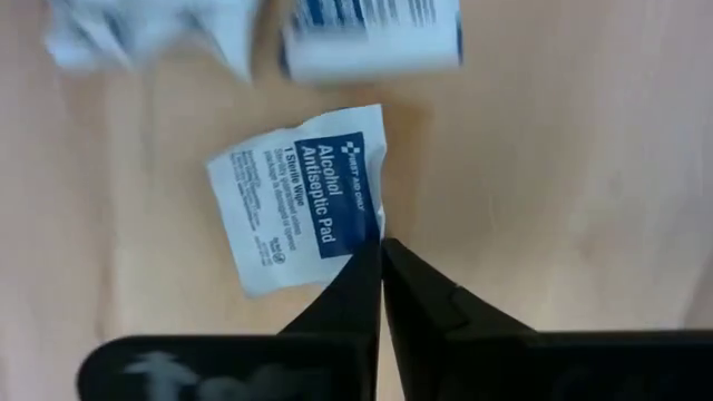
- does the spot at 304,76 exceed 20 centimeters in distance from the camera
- No.
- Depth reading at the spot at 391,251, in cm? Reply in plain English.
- 9.9 centimeters, roughly.
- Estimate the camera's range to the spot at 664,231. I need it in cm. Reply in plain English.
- Estimated at 9.6 centimeters.
